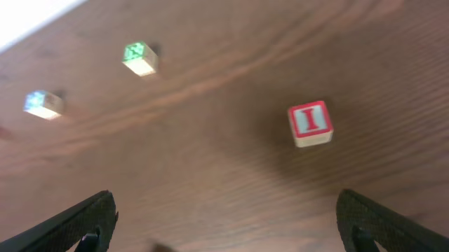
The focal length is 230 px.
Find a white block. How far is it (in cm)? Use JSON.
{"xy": [44, 105], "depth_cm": 33.6}
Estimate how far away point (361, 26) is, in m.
0.239
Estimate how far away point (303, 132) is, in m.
0.191
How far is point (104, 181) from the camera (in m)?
0.280
